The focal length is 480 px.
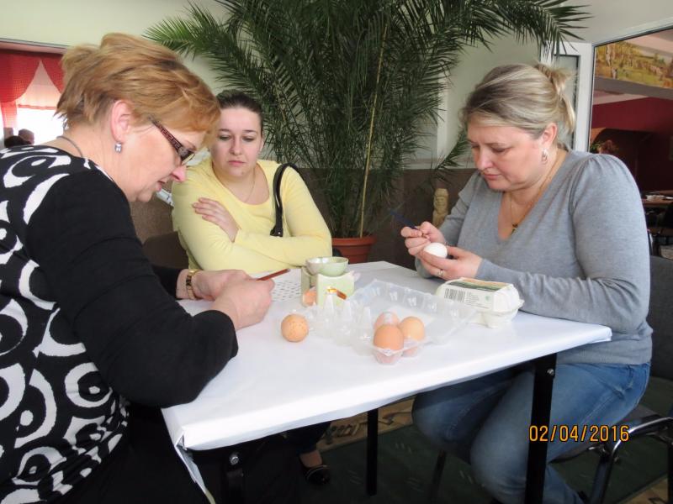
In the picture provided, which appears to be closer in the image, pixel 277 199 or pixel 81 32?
pixel 277 199

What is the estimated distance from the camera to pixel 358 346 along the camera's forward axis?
90 centimetres

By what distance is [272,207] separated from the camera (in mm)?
2031

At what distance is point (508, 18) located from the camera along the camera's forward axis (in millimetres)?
3297

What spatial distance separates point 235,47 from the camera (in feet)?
11.5

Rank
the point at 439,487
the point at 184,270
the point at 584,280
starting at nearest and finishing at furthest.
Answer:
the point at 584,280 < the point at 184,270 < the point at 439,487

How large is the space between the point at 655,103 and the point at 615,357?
34.2 ft

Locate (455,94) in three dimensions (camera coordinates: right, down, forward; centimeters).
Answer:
(115, -153, 468)

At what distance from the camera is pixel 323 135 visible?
3646mm

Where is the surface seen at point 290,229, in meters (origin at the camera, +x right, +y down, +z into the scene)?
(-0.20, -0.10, 2.07)

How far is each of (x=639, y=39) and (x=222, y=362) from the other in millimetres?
5925

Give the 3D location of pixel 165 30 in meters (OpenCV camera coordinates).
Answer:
(-1.30, -1.69, 3.67)

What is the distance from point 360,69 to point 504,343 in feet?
9.25

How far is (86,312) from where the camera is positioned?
65 cm

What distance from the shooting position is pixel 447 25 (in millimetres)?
3334

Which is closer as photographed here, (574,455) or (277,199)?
(574,455)

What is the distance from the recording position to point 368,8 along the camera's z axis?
10.7 ft

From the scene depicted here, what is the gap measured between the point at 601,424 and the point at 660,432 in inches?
10.0

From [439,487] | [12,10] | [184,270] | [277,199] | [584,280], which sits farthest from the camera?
[12,10]

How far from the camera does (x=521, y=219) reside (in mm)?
1445

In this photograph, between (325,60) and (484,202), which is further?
(325,60)

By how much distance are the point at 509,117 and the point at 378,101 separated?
7.83ft

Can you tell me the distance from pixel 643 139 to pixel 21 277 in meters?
11.4
